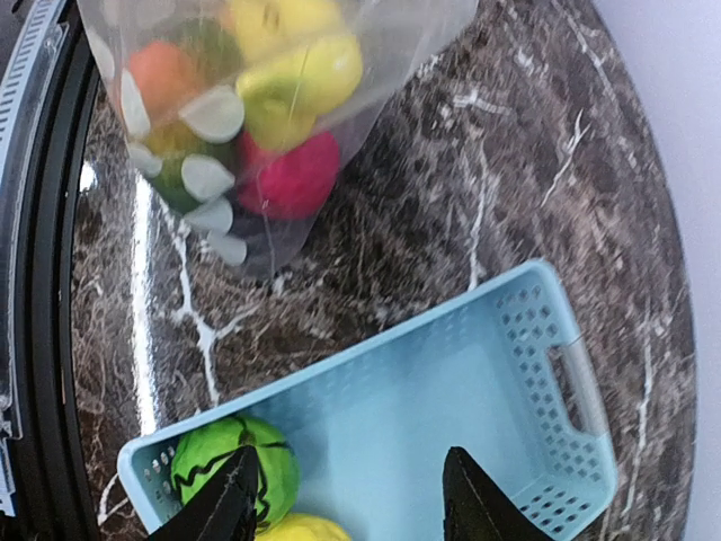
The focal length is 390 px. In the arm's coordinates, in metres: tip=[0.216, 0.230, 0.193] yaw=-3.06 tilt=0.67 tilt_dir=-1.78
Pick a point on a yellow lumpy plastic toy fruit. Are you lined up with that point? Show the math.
Yellow lumpy plastic toy fruit: at (299, 526)
Where the gripper would land, going straight down: (297, 389)
Gap right in the image ≈ -0.005 m
Gap up in the image ≈ -0.092 m
Image right, in the arm's axes = (cos(yaw), sin(yaw)) = (cos(-3.06), sin(-3.06)) = (-0.997, -0.082)
Image up, in the arm's axes = (-sin(yaw), cos(yaw)) = (0.082, -0.997)
Move = gap right · image right + gap up · image up = -0.005 · (-0.997, -0.082) + (-0.092) · (0.082, -0.997) = (-0.003, 0.092) m
Target = tip + move = (0.216, 0.230) + (-0.003, 0.092) = (0.213, 0.322) m
Distance to move = √((-0.003)² + 0.092²) = 0.092 m
Lined up (within 0.02 m)? 0.092 ≥ 0.02, so no
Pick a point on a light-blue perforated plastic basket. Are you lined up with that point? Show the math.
Light-blue perforated plastic basket: at (372, 417)
Where the gripper would land, going straight down: (297, 389)
Gap right in the image ≈ 0.055 m
Gap up in the image ≈ -0.023 m
Image right, in the arm's axes = (cos(yaw), sin(yaw)) = (cos(-3.06), sin(-3.06)) = (-0.997, -0.082)
Image up, in the arm's axes = (-sin(yaw), cos(yaw)) = (0.082, -0.997)
Move = gap right · image right + gap up · image up = 0.055 · (-0.997, -0.082) + (-0.023) · (0.082, -0.997) = (-0.057, 0.018) m
Target = tip + move = (0.216, 0.230) + (-0.057, 0.018) = (0.159, 0.248) m
Distance to move = √((-0.057)² + 0.018²) = 0.060 m
Lined up (within 0.02 m)? 0.060 ≥ 0.02, so no
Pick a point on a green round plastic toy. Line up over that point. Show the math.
Green round plastic toy: at (204, 450)
Where the gripper would land, going straight down: (297, 389)
Gap right in the image ≈ -0.057 m
Gap up in the image ≈ -0.027 m
Image right, in the arm's axes = (cos(yaw), sin(yaw)) = (cos(-3.06), sin(-3.06)) = (-0.997, -0.082)
Image up, in the arm's axes = (-sin(yaw), cos(yaw)) = (0.082, -0.997)
Move = gap right · image right + gap up · image up = -0.057 · (-0.997, -0.082) + (-0.027) · (0.082, -0.997) = (0.055, 0.032) m
Target = tip + move = (0.216, 0.230) + (0.055, 0.032) = (0.271, 0.262) m
Distance to move = √(0.055² + 0.032²) = 0.064 m
Lined up before moving (within 0.02 m)? 0.064 ≥ 0.02, so no
